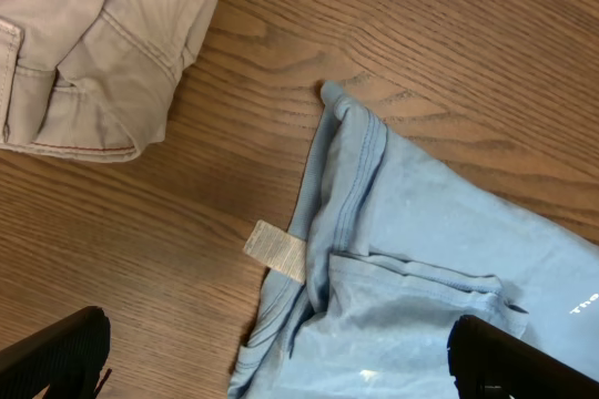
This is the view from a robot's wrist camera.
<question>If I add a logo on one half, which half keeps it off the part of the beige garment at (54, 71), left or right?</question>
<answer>Right.</answer>
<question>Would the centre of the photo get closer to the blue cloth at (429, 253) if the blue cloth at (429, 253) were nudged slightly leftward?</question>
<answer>Yes.</answer>
